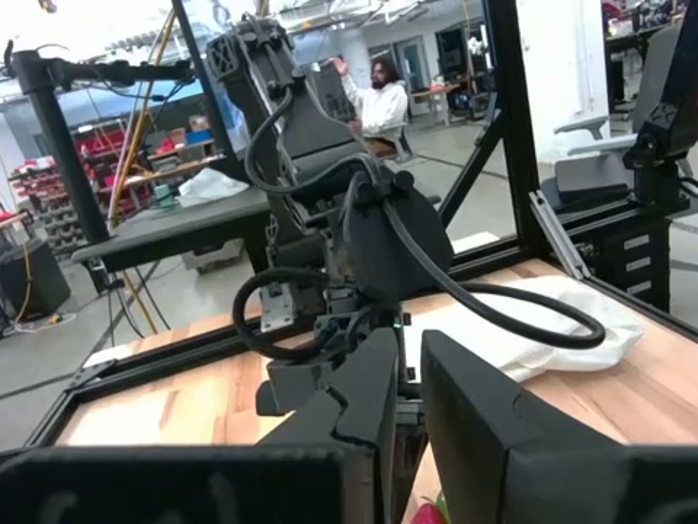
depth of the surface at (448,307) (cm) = 63.8
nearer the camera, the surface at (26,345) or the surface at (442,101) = surface at (26,345)
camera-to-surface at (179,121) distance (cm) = 433.3
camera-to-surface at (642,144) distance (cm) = 75.8
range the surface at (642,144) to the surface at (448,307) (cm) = 44.9
